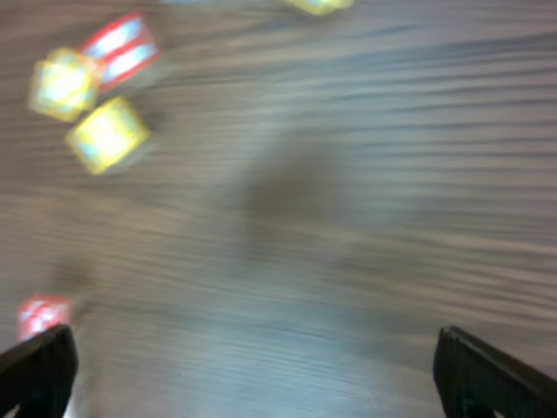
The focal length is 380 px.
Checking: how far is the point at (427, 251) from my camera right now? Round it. The depth is 0.24 metres.
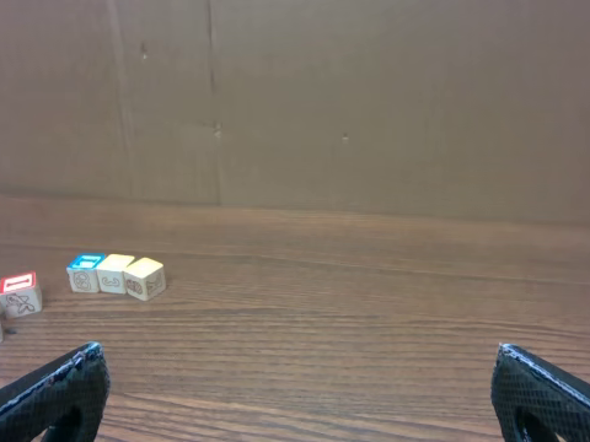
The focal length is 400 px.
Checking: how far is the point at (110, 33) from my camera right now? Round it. The depth is 0.55 metres.
